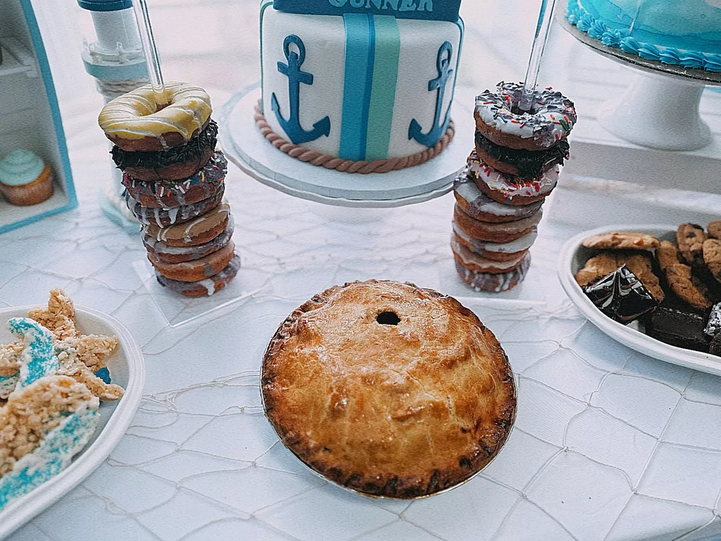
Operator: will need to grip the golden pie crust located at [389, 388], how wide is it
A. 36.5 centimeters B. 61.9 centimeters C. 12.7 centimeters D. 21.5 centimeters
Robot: D
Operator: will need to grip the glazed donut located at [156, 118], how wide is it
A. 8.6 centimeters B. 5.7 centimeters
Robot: A
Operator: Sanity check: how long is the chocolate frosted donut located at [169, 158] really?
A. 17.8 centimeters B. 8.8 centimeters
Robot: B
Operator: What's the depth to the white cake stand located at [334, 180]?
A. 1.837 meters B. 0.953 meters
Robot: B
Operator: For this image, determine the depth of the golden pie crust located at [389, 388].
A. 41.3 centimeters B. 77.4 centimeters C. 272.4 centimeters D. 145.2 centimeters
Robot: B
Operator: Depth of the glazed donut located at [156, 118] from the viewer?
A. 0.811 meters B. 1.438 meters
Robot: A
